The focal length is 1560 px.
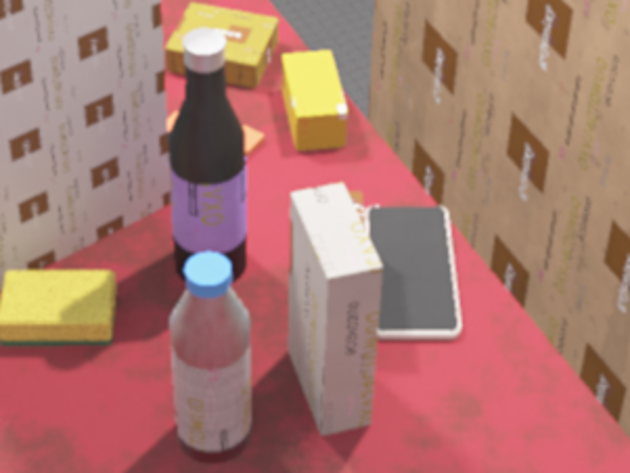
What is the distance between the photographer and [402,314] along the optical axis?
1243mm

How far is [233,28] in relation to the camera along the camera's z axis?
1468mm

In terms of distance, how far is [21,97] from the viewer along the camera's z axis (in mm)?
1153

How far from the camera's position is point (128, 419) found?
3.852 ft

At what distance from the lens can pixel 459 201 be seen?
2036mm

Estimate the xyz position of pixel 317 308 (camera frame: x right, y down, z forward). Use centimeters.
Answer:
(0.1, 5.0, 109.6)

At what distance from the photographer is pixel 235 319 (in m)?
1.062

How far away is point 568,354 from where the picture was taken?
6.234 ft

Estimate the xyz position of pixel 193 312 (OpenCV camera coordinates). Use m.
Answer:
(-0.081, 0.051, 1.052)

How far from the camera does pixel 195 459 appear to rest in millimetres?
1148

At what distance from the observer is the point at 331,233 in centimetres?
107.7

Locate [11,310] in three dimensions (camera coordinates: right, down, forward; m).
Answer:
(-0.234, 0.057, 1.210)
